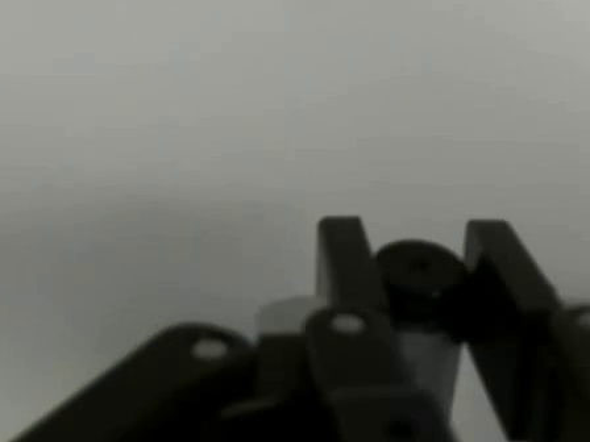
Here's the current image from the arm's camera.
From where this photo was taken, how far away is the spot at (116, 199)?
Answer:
~228 mm
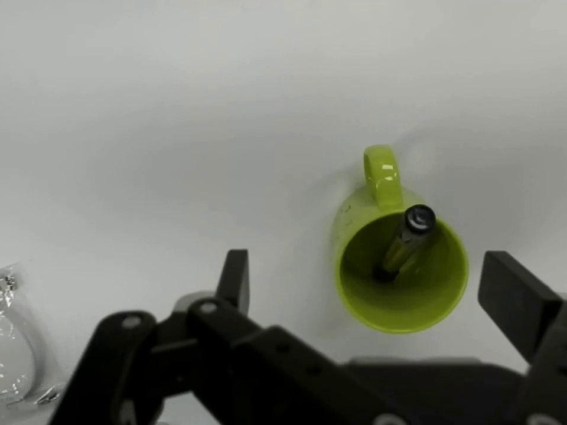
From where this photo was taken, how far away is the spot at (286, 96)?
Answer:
~347 mm
